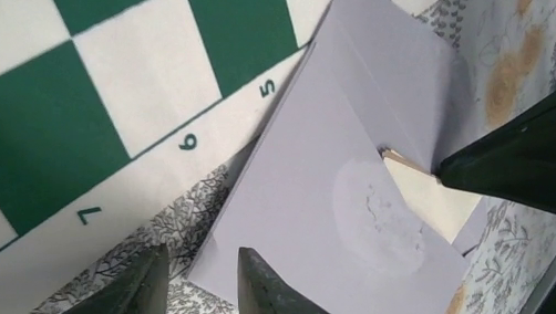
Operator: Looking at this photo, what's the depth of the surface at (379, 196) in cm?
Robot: 22.9 cm.
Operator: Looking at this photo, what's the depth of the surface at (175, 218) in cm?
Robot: 14.9 cm.
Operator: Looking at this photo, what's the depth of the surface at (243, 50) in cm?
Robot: 15.6 cm.
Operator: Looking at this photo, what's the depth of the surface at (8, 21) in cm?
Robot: 10.3 cm.
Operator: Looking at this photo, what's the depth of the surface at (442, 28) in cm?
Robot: 24.9 cm.
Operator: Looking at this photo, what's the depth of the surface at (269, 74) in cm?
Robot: 16.7 cm.
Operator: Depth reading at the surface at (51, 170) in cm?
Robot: 11.6 cm.
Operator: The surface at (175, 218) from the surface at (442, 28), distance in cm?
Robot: 17.0 cm.
